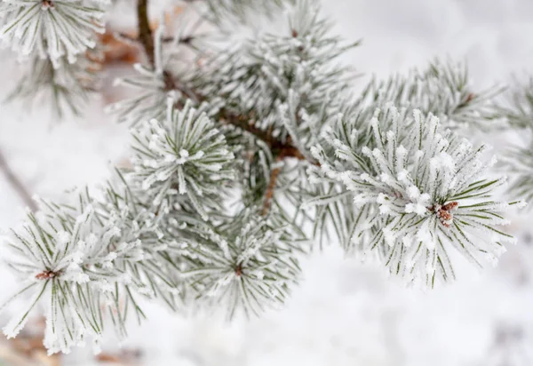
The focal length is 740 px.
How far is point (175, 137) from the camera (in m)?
0.35
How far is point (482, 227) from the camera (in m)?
0.29
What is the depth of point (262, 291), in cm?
34.2
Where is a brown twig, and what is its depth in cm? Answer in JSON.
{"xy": [270, 190], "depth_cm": 38.6}
